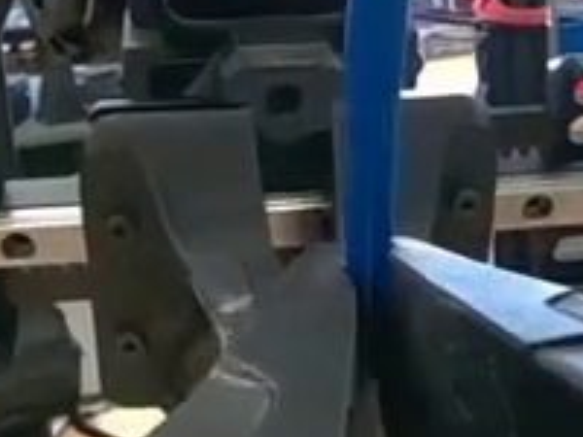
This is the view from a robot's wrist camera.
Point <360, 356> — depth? 80 mm
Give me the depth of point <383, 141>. 93 mm
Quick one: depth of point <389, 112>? 91 mm
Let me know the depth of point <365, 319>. 92 mm
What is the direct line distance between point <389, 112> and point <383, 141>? 3 mm
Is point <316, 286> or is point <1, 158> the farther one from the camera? point <1, 158>
